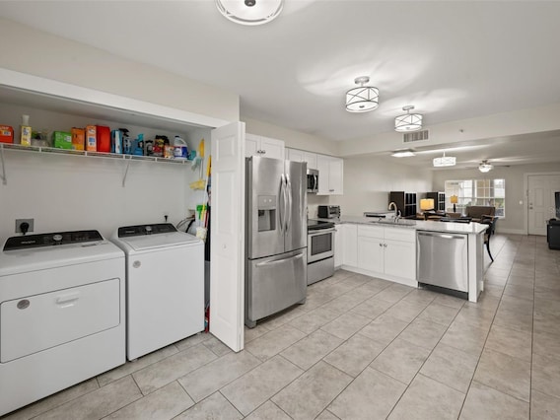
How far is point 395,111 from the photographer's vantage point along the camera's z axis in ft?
11.7

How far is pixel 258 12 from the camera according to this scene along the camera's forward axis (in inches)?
54.8

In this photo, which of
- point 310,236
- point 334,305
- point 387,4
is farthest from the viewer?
point 310,236

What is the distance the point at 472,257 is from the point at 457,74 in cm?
218

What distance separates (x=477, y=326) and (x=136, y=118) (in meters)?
3.96

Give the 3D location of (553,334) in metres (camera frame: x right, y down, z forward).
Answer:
(2.63, 1.21, 2.69)

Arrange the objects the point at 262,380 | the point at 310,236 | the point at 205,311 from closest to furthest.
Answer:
the point at 262,380, the point at 205,311, the point at 310,236

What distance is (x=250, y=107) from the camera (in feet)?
11.1

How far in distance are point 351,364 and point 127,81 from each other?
2902 mm

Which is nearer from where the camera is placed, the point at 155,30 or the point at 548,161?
the point at 155,30

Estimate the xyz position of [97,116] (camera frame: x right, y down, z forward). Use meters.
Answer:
(-1.71, -0.87, 2.40)

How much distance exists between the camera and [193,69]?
230 centimetres

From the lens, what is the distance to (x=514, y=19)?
1.74 meters

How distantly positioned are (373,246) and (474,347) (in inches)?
79.5

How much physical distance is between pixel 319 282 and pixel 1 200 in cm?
373

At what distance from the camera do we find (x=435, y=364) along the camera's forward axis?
218 cm

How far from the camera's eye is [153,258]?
2174 mm

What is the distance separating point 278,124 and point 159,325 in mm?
3224

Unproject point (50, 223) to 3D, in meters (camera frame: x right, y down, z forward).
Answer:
(-2.01, 0.12, 2.23)

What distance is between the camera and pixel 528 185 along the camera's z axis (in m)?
9.15

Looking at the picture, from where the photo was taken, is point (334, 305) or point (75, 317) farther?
point (334, 305)

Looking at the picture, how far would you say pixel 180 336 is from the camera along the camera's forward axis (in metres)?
2.38
